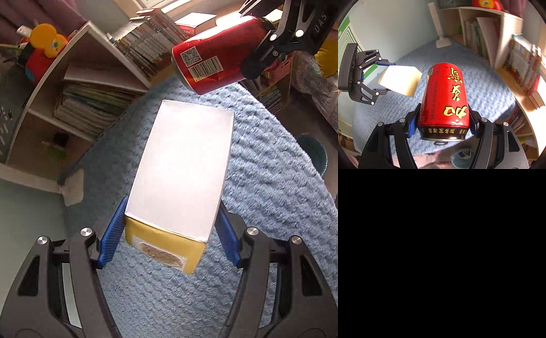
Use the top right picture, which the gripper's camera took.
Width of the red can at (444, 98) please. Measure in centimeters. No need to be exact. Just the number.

6

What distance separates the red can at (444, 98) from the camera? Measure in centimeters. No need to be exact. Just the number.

8

